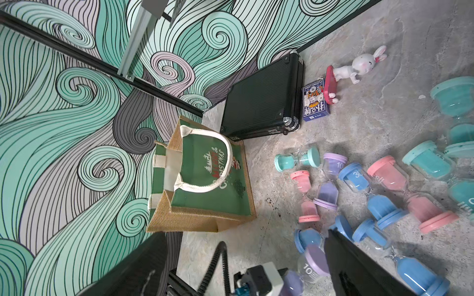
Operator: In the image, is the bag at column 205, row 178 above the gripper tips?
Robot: Yes.
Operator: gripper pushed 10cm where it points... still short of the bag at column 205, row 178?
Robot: Yes
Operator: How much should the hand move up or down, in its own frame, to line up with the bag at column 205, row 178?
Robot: Move the gripper 15.9cm down.
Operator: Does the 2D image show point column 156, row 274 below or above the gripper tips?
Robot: In the 2D image, point column 156, row 274 is below the gripper tips.
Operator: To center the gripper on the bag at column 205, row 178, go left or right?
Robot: Left, no doubt.
